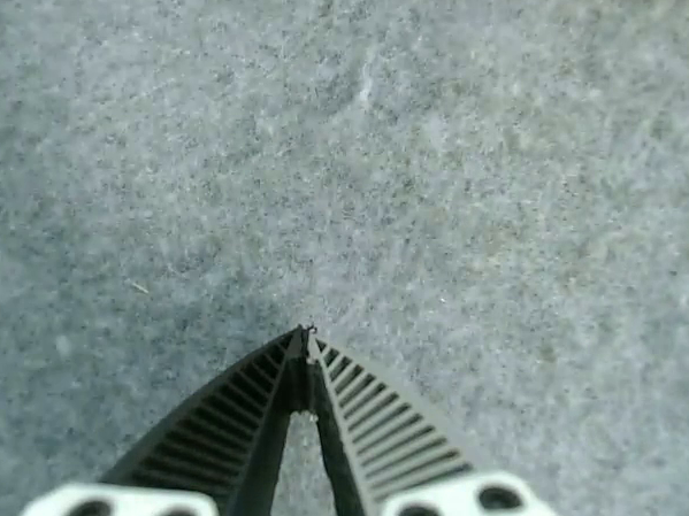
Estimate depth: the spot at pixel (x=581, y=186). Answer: I'd say 5.6 in.
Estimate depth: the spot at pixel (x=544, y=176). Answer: I'd say 5.6 in.
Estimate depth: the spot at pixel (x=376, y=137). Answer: I'd say 5.7 in.
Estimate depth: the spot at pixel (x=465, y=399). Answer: I'd say 5.3 in.
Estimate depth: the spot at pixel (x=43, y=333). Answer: I'd say 5.4 in.
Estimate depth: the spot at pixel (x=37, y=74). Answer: I'd say 5.8 in.
